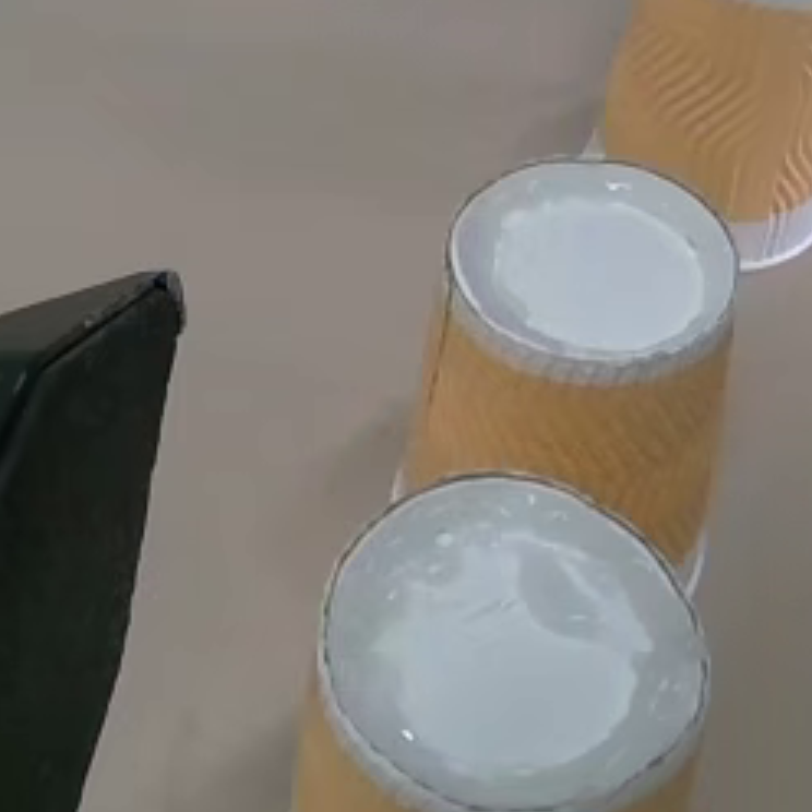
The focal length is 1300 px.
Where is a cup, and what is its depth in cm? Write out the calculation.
Pixel: (496, 748)
Edges: (307, 718), (688, 783)
Apparent size = √((688 − 307)² + (783 − 718)²) = 387 px
Physical size ≈ 4.9 cm
Distance = focal length × physical size ÷ apparent size = 1300 × 4.9 ÷ 387 = 16.5 cm
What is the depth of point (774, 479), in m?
0.291
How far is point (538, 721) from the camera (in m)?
0.157
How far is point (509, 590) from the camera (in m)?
0.170
